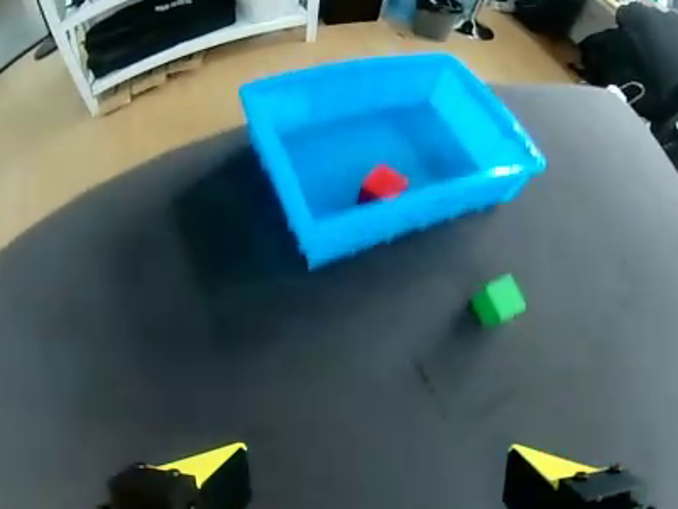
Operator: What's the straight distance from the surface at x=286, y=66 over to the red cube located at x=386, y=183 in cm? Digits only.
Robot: 147.1
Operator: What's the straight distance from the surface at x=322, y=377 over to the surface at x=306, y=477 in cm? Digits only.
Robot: 7.6
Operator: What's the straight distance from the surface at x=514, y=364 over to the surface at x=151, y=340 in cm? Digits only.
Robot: 30.4
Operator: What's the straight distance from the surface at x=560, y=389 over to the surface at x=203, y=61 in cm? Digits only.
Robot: 185.7
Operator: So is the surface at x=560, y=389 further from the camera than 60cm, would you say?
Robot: no
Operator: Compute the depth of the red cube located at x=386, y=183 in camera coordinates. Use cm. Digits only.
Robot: 28.9
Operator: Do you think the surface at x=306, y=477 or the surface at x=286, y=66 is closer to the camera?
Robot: surface at x=306, y=477
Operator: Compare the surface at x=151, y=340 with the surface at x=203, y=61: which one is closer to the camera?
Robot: surface at x=151, y=340
